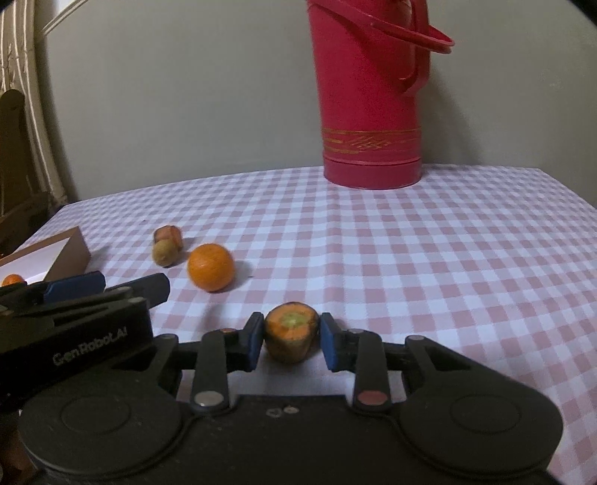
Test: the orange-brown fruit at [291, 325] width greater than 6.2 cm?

no

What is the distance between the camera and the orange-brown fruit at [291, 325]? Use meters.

0.130 m

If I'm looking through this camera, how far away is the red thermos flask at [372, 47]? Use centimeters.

24.8 cm

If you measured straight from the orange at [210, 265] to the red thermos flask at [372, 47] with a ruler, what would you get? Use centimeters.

29.3 cm

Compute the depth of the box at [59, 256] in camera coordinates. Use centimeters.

21.0 cm

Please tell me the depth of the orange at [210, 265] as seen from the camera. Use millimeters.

199 mm

